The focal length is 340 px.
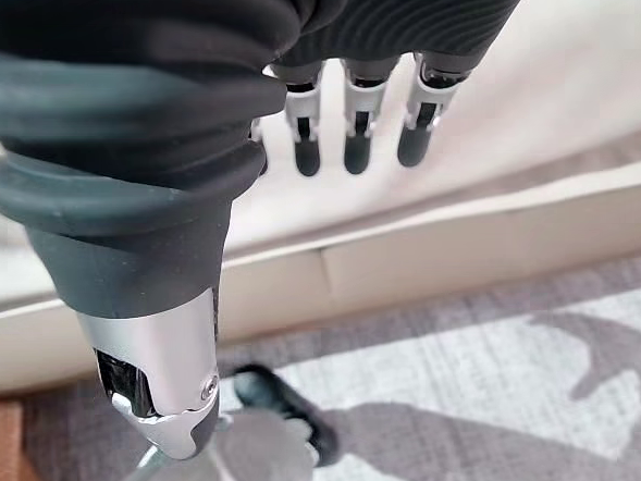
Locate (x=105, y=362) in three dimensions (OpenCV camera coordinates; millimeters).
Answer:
(-42, 24, 65)

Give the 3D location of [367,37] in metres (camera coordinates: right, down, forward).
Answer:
(0.013, -0.055, 0.096)

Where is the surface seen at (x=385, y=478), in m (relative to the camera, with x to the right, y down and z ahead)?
(0.098, 0.358, 0.507)

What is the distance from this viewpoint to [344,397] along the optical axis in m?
0.546

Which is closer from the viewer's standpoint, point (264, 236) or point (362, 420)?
point (264, 236)

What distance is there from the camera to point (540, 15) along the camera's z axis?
0.884 feet

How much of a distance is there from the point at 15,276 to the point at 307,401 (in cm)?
42.1

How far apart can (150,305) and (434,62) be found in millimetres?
107

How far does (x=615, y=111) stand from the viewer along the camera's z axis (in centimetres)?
31.8

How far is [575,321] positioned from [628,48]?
0.452 metres

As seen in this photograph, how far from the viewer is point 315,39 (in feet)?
0.311

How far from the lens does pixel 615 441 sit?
52.5 centimetres

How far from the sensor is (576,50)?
28.0 centimetres

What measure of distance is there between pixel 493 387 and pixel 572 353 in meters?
0.144

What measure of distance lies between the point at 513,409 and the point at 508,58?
508 millimetres

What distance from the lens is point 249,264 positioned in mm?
363

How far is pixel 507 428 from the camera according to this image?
53.2 cm

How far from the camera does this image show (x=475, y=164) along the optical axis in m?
0.339

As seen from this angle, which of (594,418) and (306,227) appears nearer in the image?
(306,227)

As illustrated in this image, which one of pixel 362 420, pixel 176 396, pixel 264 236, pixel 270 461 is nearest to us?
pixel 176 396

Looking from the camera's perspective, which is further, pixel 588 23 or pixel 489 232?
pixel 489 232

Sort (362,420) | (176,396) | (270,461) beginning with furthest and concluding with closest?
1. (362,420)
2. (270,461)
3. (176,396)

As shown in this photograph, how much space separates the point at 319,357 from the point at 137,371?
53.1 cm
